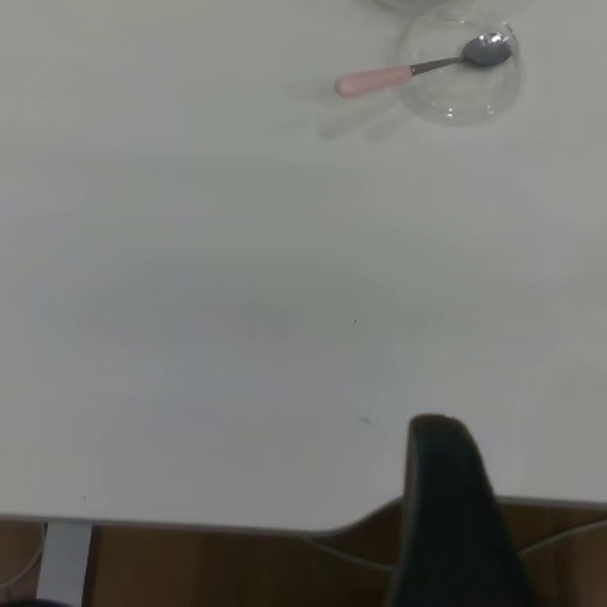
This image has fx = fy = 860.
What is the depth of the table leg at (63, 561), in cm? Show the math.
Physical size ≈ 6.3 cm
Edge pixels: (41, 559), (86, 565)
Size in the image = √((86 − 41)² + (565 − 559)²) = 45 px
Distance from the camera = focal length × physical size ÷ size in the image = 860 × 6.3 ÷ 45 = 120.4 cm
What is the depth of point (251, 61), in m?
0.563
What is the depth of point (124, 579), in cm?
121.8
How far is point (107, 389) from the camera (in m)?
0.470
